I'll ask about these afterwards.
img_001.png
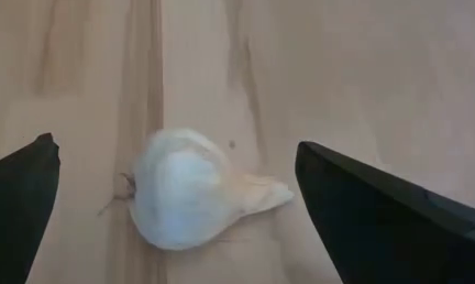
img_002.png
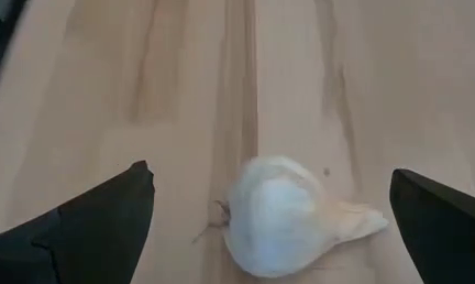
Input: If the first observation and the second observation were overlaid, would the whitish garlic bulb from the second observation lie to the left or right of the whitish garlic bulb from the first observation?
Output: right
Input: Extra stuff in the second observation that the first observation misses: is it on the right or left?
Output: left
